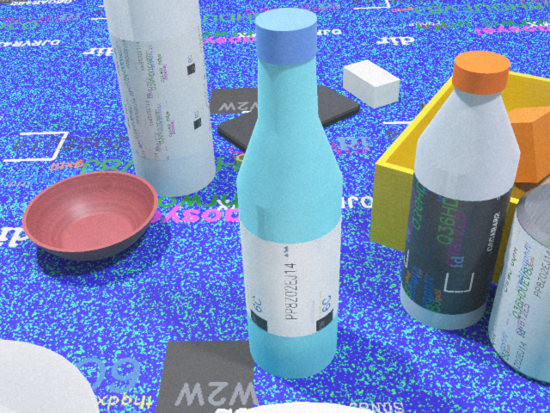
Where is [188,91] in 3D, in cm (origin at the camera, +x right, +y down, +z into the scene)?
(-7.2, -9.6, 54.7)

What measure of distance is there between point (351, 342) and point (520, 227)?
0.457 feet

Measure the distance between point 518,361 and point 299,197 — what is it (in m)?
0.19

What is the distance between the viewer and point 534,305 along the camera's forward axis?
1.290ft

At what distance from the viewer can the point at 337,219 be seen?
372mm

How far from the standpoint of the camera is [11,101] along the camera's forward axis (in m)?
0.77

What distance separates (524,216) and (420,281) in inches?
3.54

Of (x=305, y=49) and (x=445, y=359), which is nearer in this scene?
(x=305, y=49)

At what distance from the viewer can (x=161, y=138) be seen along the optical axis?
56.2 centimetres

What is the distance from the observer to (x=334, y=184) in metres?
0.36

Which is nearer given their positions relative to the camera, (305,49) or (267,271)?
(305,49)

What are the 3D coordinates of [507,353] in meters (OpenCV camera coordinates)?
(0.149, 0.094, 0.428)

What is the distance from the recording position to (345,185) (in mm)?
605

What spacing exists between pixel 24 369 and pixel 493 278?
33.8 cm

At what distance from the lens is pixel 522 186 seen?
0.54 metres

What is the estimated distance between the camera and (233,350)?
45.1 cm

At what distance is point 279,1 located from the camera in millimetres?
1000

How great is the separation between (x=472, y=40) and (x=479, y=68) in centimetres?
52.7

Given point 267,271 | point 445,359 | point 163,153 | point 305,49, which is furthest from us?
point 163,153

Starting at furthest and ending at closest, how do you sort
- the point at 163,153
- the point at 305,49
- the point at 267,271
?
the point at 163,153, the point at 267,271, the point at 305,49

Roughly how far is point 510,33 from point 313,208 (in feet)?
2.08

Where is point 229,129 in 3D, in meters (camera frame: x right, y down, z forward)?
(-0.047, -0.080, 0.678)
